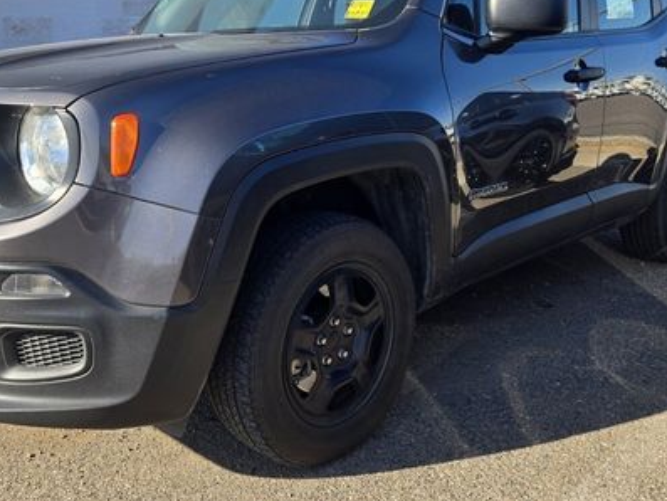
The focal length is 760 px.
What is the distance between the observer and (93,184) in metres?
1.88

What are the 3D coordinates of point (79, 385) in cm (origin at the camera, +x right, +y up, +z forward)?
(-68, -36, 202)

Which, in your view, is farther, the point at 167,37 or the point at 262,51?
the point at 167,37

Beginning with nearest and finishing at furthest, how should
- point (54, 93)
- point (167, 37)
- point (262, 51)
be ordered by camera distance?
point (54, 93) → point (262, 51) → point (167, 37)

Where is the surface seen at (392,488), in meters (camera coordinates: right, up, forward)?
(0.18, -0.76, 2.51)

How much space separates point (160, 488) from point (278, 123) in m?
1.24

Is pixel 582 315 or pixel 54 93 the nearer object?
pixel 54 93

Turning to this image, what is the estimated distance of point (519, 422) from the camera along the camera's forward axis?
2.91 m

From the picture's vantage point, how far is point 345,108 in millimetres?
2326

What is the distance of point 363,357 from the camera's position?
262 cm

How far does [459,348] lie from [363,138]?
1.48 meters

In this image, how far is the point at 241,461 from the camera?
8.63 feet

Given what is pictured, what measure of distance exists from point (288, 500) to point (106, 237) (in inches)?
41.7

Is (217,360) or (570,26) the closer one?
(217,360)

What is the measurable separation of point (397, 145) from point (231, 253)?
2.40 feet

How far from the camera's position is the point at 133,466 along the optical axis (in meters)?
2.57

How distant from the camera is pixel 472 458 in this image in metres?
2.69

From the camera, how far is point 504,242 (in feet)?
10.2

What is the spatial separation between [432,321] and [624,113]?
1.36 metres

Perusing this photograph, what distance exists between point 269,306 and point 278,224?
0.30 metres

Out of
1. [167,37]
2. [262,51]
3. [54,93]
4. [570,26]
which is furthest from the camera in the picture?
[570,26]

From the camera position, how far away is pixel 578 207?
3.53 meters

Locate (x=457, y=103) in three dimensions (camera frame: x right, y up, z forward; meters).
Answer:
(0.44, 0.52, 2.73)
